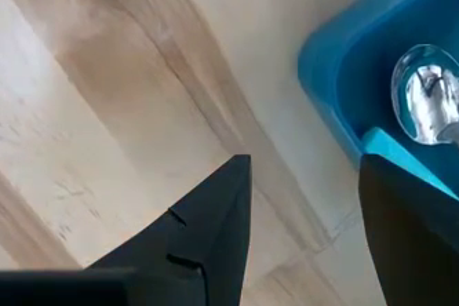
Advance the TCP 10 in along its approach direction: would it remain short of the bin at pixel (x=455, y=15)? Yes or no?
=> no
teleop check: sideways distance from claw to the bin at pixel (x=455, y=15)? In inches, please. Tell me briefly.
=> Taken left-right from the claw, the bin at pixel (x=455, y=15) is located 3.0 in right.
